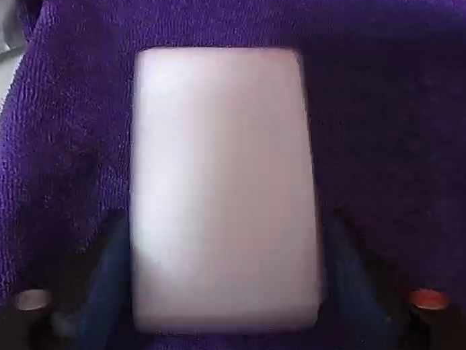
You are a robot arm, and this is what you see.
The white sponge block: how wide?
0.048 m
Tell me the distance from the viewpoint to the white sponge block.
0.099 m
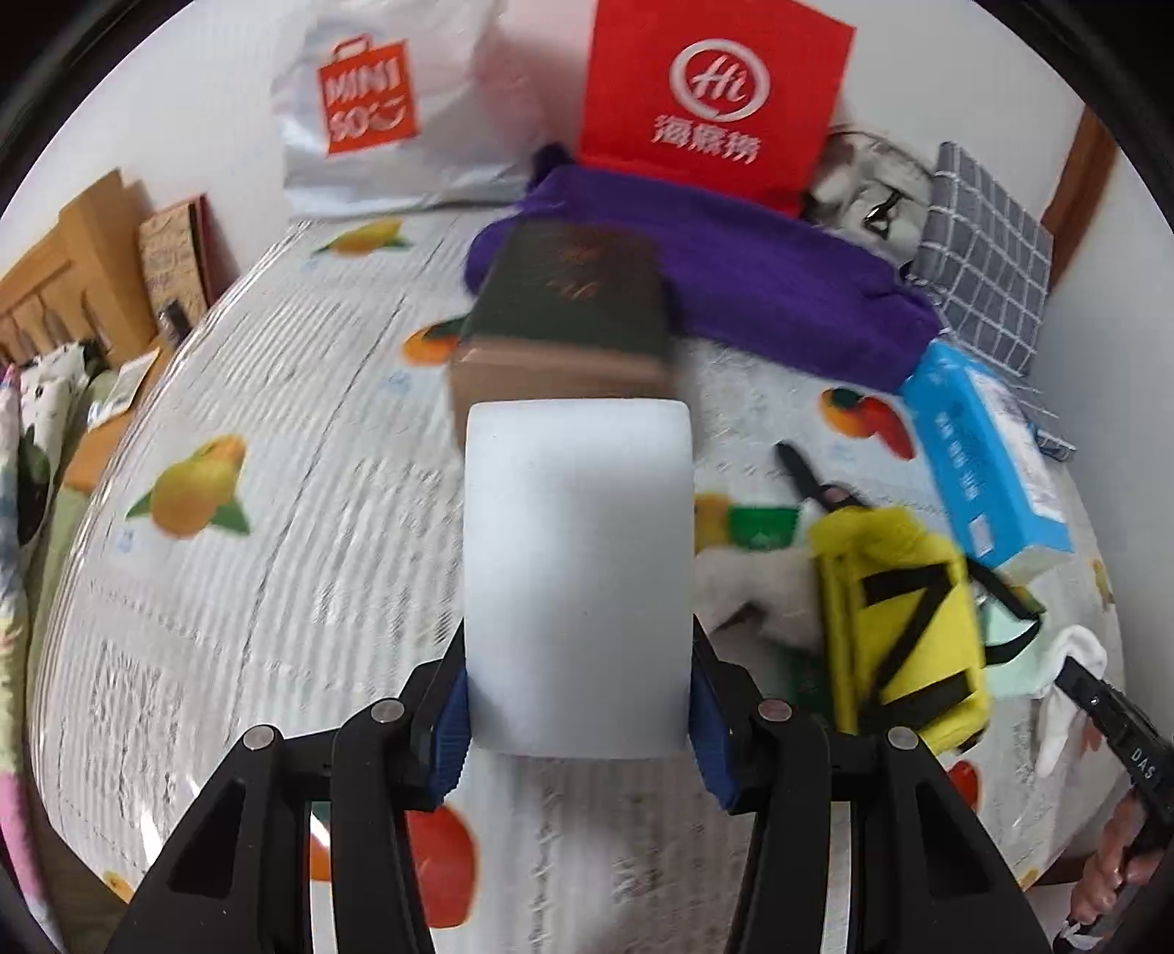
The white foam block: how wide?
0.048 m
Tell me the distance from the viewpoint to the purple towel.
0.304 m
